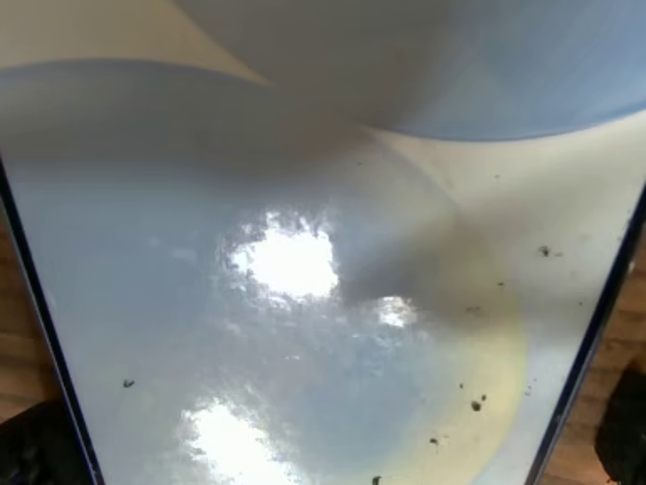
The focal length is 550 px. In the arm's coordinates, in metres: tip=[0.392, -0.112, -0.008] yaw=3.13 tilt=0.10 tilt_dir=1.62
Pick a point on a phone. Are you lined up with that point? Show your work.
Phone: pixel (331, 133)
Where the gripper would land: (324, 430)
Gap right in the image ~ 0.000 m
Gap up in the image ~ 0.056 m
Image right, in the arm's axes = (cos(yaw), sin(yaw)) = (cos(3.13), sin(3.13)) = (-1.000, 0.012)
Image up, in the arm's axes = (-sin(yaw), cos(yaw)) = (-0.012, -1.000)
Move = gap right * image right + gap up * image up = 0.000 * (-1.000, 0.012) + 0.056 * (-0.012, -1.000) = (-0.001, -0.056) m
Target = tip + move = (0.392, -0.112) + (-0.001, -0.056) = (0.391, -0.168) m
Distance to move = sqrt((-0.001)**2 + (-0.056)**2) = 0.056 m
Lined up (within 0.02 m)? 0.056 >= 0.02, so no
